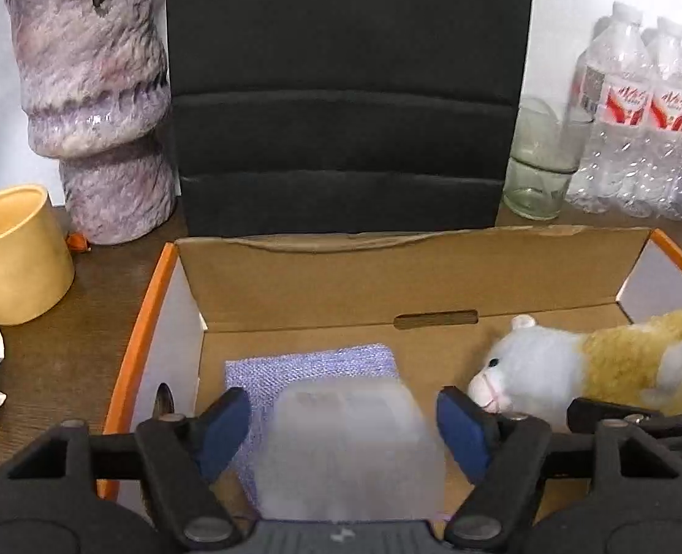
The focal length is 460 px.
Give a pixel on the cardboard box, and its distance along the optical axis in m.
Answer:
(408,271), 0.279 m

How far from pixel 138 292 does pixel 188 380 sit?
0.12m

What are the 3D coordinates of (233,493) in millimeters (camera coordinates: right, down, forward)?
(-53, 105, 202)

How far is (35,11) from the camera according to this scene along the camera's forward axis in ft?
0.76

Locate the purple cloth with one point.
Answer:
(310, 369)

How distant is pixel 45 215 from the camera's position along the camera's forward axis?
0.29 m

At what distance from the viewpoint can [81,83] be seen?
0.27 meters

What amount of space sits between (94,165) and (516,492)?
14.77 inches

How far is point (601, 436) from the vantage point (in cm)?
8.4

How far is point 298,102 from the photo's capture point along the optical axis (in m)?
0.31

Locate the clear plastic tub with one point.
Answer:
(350, 455)

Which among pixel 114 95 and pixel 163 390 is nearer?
pixel 163 390

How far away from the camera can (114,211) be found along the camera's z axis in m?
0.36

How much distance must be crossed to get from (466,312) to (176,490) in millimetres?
263

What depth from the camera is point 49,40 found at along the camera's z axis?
0.814ft

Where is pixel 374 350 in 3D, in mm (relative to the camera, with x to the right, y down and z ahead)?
(20, 44, 271)

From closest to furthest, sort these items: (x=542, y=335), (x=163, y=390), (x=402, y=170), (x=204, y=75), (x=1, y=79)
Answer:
1. (x=163, y=390)
2. (x=542, y=335)
3. (x=204, y=75)
4. (x=402, y=170)
5. (x=1, y=79)

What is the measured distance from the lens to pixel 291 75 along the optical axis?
29.8 centimetres

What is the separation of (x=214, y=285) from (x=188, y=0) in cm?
19.7

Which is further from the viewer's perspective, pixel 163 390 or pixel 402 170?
pixel 402 170
